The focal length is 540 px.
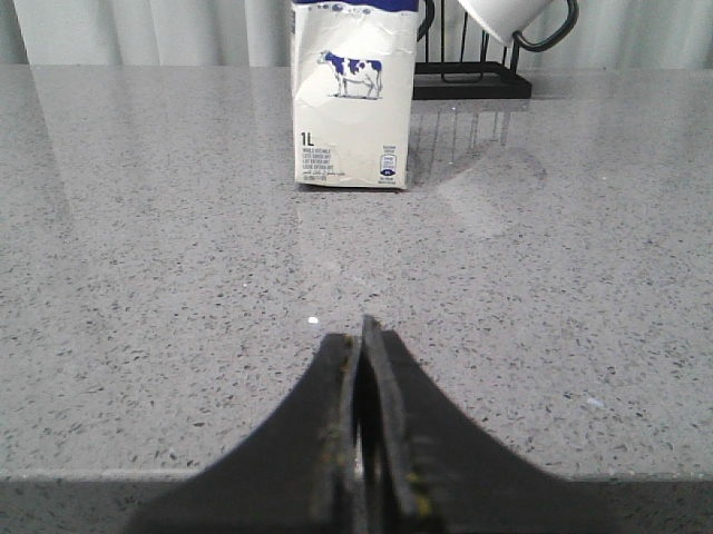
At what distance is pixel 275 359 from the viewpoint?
0.216m

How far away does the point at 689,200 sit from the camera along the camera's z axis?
351 millimetres

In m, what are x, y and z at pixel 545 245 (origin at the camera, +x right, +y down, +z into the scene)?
(0.103, 0.002, 0.300)

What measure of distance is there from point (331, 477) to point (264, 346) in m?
0.164

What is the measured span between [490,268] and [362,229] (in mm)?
78

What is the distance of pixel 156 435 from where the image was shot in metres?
0.184

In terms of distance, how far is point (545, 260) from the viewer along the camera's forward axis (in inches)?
11.22

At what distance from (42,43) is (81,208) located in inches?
19.99

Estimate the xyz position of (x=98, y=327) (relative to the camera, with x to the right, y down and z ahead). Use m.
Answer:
(-0.110, 0.036, 0.234)

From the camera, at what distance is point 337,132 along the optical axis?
0.342 metres

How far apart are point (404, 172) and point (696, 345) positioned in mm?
190

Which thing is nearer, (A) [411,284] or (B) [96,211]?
(A) [411,284]

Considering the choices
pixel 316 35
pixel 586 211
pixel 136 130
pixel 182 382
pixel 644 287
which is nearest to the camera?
pixel 182 382

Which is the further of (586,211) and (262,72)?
(262,72)

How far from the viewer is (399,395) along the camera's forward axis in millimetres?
87

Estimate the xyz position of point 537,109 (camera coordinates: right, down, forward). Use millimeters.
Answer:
(180, -133, 548)

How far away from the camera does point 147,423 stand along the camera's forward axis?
18.8 centimetres

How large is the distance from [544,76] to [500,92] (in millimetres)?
139

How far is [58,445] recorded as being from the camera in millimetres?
180

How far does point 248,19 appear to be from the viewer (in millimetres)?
701

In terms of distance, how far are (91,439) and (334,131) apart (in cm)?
22.1

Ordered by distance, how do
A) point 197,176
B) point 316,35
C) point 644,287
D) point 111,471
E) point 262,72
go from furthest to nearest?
1. point 262,72
2. point 197,176
3. point 316,35
4. point 644,287
5. point 111,471

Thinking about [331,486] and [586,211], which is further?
[586,211]
